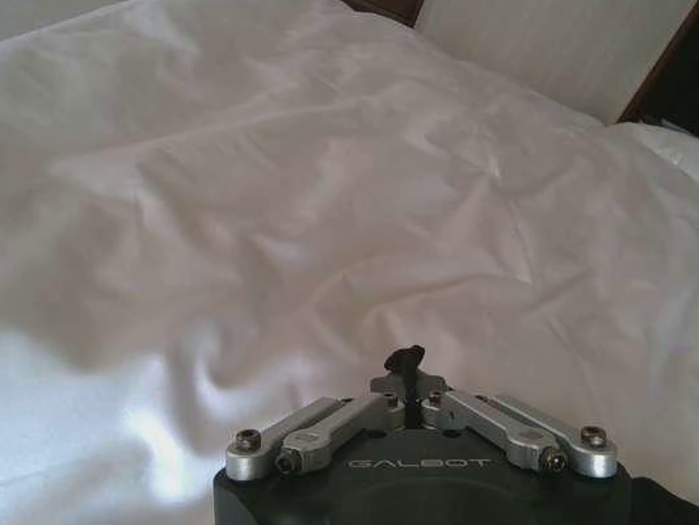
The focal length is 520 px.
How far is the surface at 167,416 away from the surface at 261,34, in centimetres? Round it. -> ~68 centimetres
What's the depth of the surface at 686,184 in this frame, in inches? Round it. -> ~41 inches
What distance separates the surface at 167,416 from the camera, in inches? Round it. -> ~8 inches
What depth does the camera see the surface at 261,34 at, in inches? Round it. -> ~30 inches
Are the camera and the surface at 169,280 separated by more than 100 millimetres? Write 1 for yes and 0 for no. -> 1
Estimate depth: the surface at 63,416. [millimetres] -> ~193 millimetres
